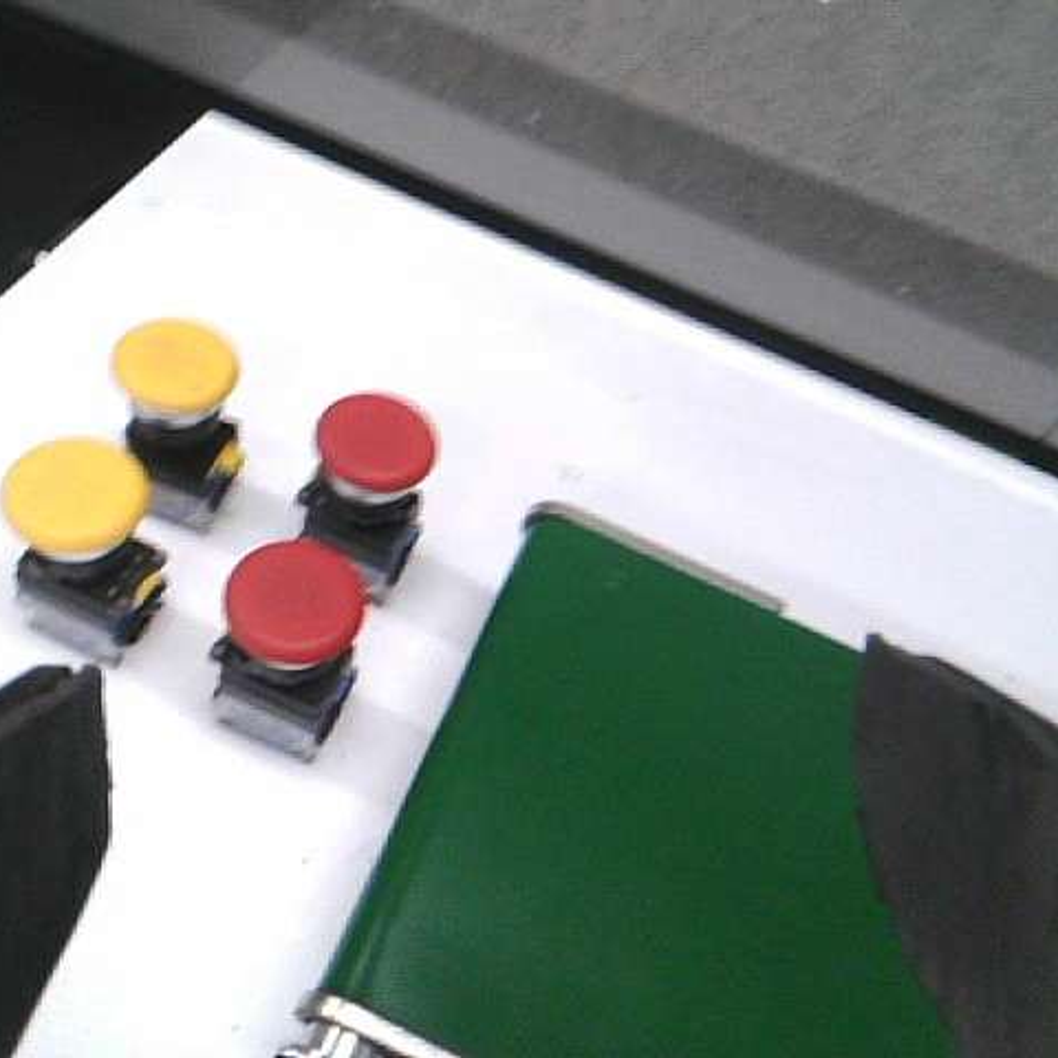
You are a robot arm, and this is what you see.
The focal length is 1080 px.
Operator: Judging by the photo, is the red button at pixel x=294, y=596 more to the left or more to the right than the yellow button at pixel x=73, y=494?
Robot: Right.
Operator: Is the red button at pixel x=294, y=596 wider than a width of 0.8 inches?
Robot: Yes.
